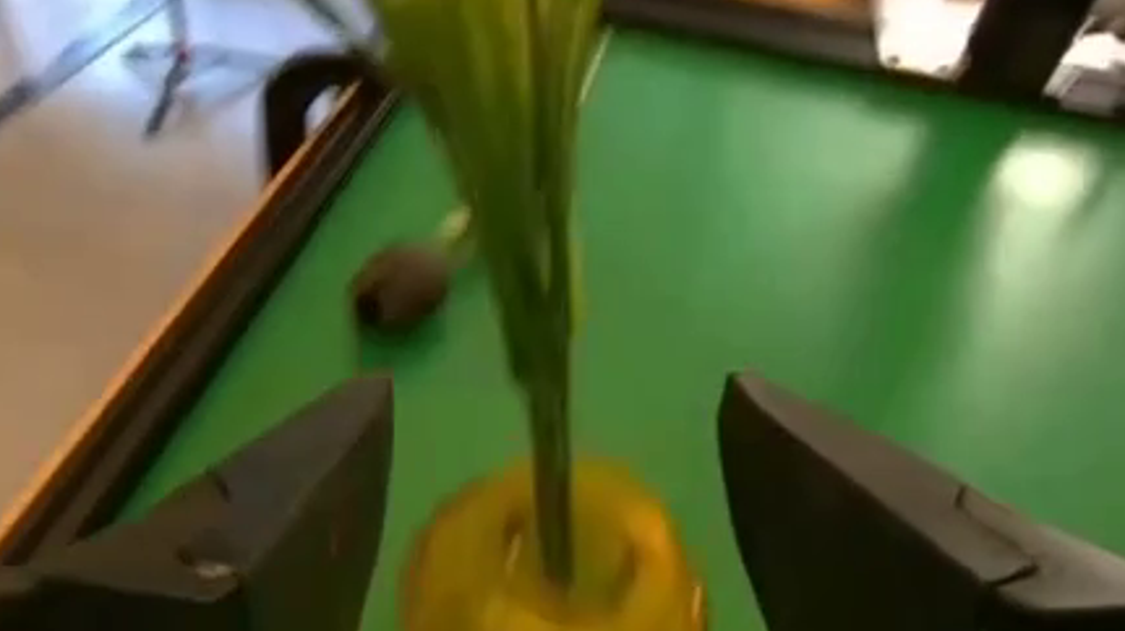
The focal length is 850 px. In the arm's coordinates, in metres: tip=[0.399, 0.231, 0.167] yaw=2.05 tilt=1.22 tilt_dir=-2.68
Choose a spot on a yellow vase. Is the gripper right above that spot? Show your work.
Yellow vase: at (554, 595)
Spot straight below the gripper: below the picture
Gap right in the picture ≈ 0.010 m
Gap up in the picture ≈ 0.022 m
Picture right, in the arm's axes = (cos(yaw), sin(yaw)) = (cos(2.05), sin(2.05)) = (-0.461, 0.887)
Picture up, in the arm's axes = (-sin(yaw), cos(yaw)) = (-0.887, -0.461)
Move = gap right × picture right + gap up × picture up = 0.010 × (-0.461, 0.887) + 0.022 × (-0.887, -0.461) = (-0.024, -0.001) m
Target = tip + move = (0.399, 0.231) + (-0.024, -0.001) = (0.375, 0.230) m
Length of the move = √((-0.024)² + (-0.001)²) = 0.024 m
Lined up (within 0.02 m)? 0.024 ≥ 0.02, so no
